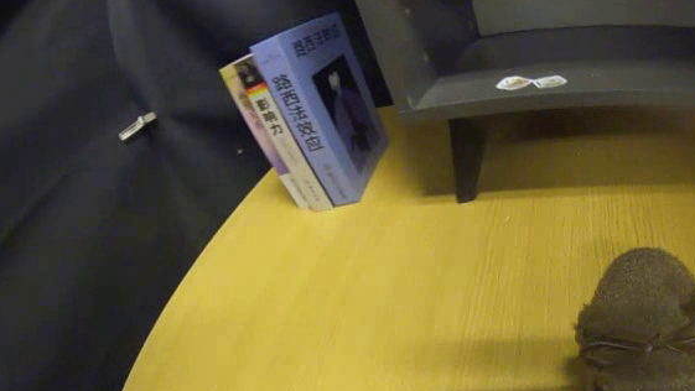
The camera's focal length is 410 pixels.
From the lens, the yellow wooden table at <340, 329> is about 341 mm away.
The camera is separated from the surface at <647, 26> by 404 mm.
Straight-line distance, the surface at <400, 386> to the yellow wooden table at <340, 329>: 92 mm.
The camera sees the surface at <400, 386> at a depth of 263 mm.
Relative to the camera, the surface at <503, 348> sits at a depth of 248 mm.
